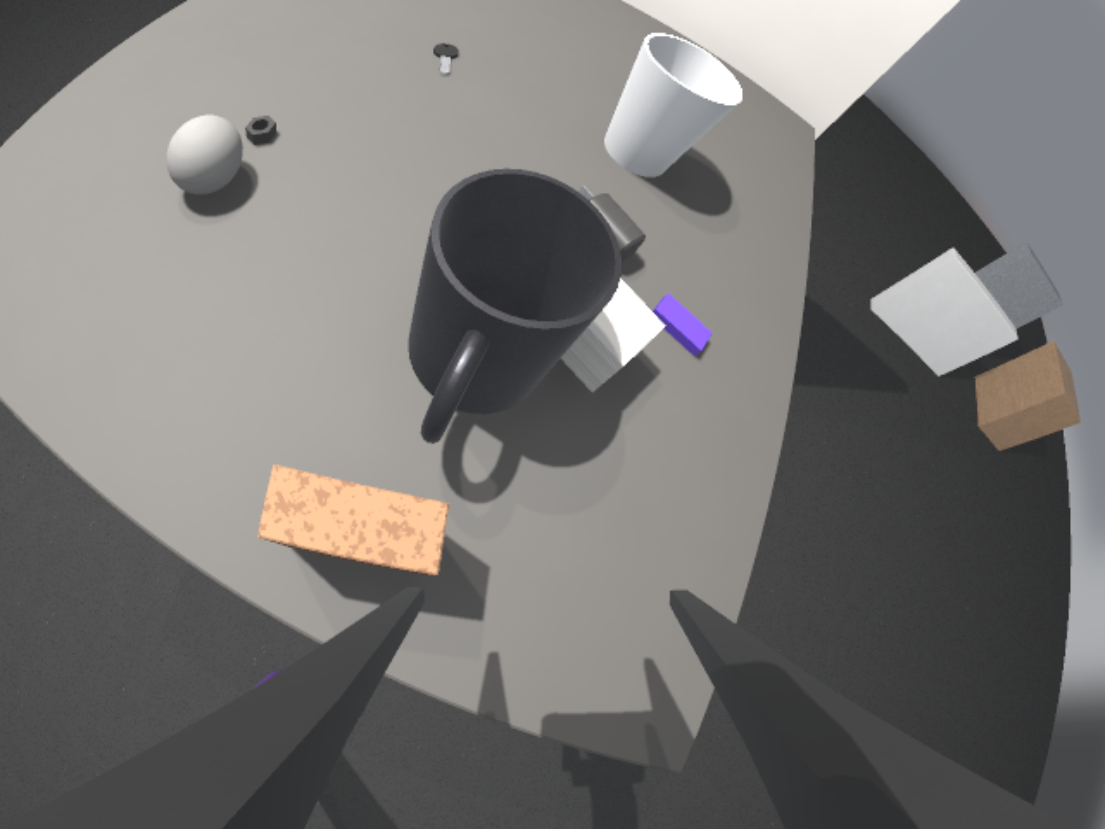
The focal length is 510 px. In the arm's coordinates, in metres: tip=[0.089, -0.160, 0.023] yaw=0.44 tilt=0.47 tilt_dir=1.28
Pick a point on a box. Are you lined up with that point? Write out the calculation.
Box: at (353, 522)
Going straight down, the gripper lands at: (470, 588)
Error right in the image ≈ -0.056 m
Error up in the image ≈ 0.023 m
Image right, in the arm's axes = (cos(yaw), sin(yaw)) = (cos(0.44), sin(0.44)) = (0.905, 0.426)
Image up, in the arm's axes = (-sin(yaw), cos(yaw)) = (-0.426, 0.905)
Move = error right × image right + error up × image up = -0.056 × (0.905, 0.426) + 0.023 × (-0.426, 0.905) = (-0.060, -0.003) m
Target = tip + move = (0.089, -0.160) + (-0.060, -0.003) = (0.029, -0.163) m
Distance to move = √((-0.060)² + (-0.003)²) = 0.060 m
Lined up (within 0.02 m)? 0.060 ≥ 0.02, so no
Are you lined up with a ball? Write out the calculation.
Ball: at (204, 154)
Going straight down, the gripper lands at: (470, 588)
Error right in the image ≈ -0.182 m
Error up in the image ≈ 0.214 m
Image right, in the arm's axes = (cos(yaw), sin(yaw)) = (cos(0.44), sin(0.44)) = (0.905, 0.426)
Image up, in the arm's axes = (-sin(yaw), cos(yaw)) = (-0.426, 0.905)
Move = error right × image right + error up × image up = -0.182 × (0.905, 0.426) + 0.214 × (-0.426, 0.905) = (-0.256, 0.116) m
Target = tip + move = (0.089, -0.160) + (-0.256, 0.116) = (-0.167, -0.044) m
Distance to move = √((-0.256)² + 0.116²) = 0.281 m
Lined up (within 0.02 m)? 0.281 ≥ 0.02, so no
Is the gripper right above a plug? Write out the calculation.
Plug: at (618, 223)
Going straight down, the gripper lands at: (470, 588)
Error right in the image ≈ 0.078 m
Error up in the image ≈ 0.223 m
Image right, in the arm's axes = (cos(yaw), sin(yaw)) = (cos(0.44), sin(0.44)) = (0.905, 0.426)
Image up, in the arm's axes = (-sin(yaw), cos(yaw)) = (-0.426, 0.905)
Move = error right × image right + error up × image up = 0.078 × (0.905, 0.426) + 0.223 × (-0.426, 0.905) = (-0.024, 0.235) m
Target = tip + move = (0.089, -0.160) + (-0.024, 0.235) = (0.065, 0.075) m
Distance to move = √((-0.024)² + 0.235²) = 0.236 m
Lined up (within 0.02 m)? 0.236 ≥ 0.02, so no
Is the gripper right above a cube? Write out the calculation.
Cube: at (612, 337)
Going straight down, the gripper lands at: (470, 588)
Error right in the image ≈ 0.062 m
Error up in the image ≈ 0.129 m
Image right, in the arm's axes = (cos(yaw), sin(yaw)) = (cos(0.44), sin(0.44)) = (0.905, 0.426)
Image up, in the arm's axes = (-sin(yaw), cos(yaw)) = (-0.426, 0.905)
Move = error right × image right + error up × image up = 0.062 × (0.905, 0.426) + 0.129 × (-0.426, 0.905) = (0.001, 0.143) m
Target = tip + move = (0.089, -0.160) + (0.001, 0.143) = (0.090, -0.017) m
Distance to move = √(0.001² + 0.143²) = 0.143 m
Lined up (within 0.02 m)? 0.143 ≥ 0.02, so no
